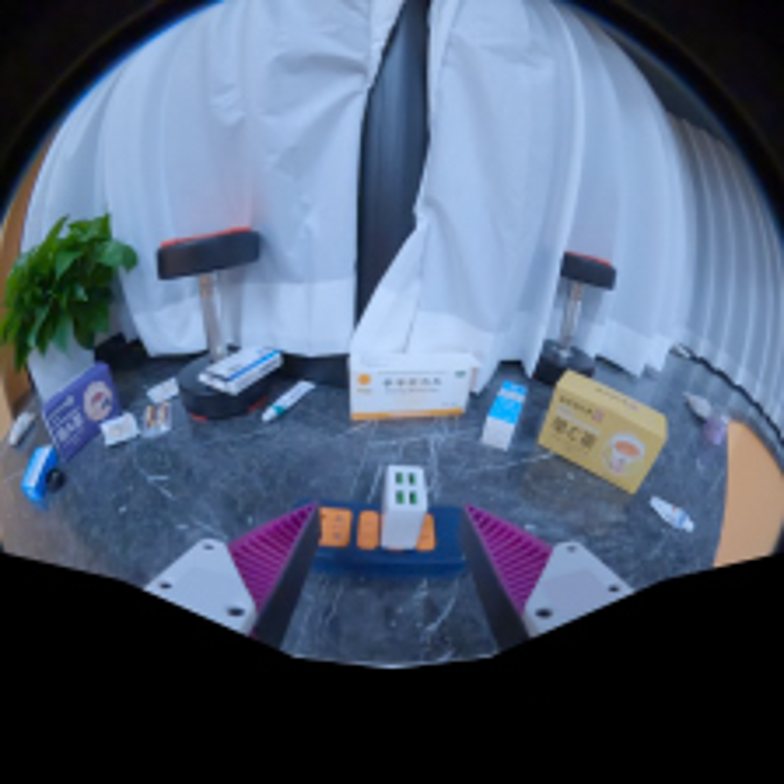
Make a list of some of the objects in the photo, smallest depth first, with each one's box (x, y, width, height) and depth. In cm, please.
yellow box: [539, 371, 129, 123]; 32.2 cm
blue white box: [200, 346, 84, 50]; 39.1 cm
blue white box: [483, 382, 45, 70]; 39.4 cm
white orange medicine box: [350, 354, 130, 66]; 41.5 cm
white tube: [262, 382, 53, 42]; 48.9 cm

